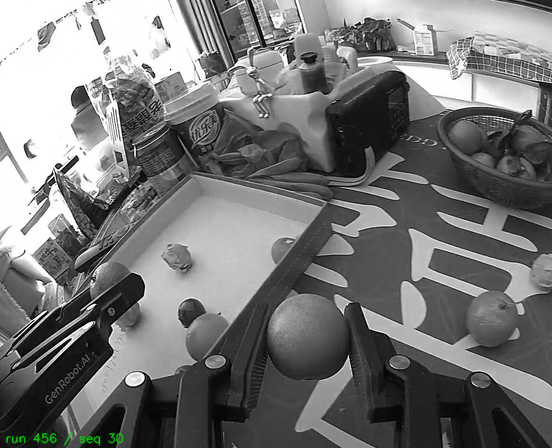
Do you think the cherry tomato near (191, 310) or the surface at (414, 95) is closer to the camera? the cherry tomato near (191, 310)
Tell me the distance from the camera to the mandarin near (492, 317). roughly 111 mm
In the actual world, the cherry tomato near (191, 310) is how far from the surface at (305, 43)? roughly 274 mm
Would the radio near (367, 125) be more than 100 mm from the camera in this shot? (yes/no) yes
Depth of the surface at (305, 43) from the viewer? roughly 237 mm
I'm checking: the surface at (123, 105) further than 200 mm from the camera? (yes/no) yes
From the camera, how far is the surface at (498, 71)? roughly 822 mm
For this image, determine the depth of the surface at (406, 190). roughly 250 mm
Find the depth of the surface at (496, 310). roughly 110 mm
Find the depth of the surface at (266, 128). roughly 316 mm
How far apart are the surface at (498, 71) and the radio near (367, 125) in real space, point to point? roughly 1292 mm
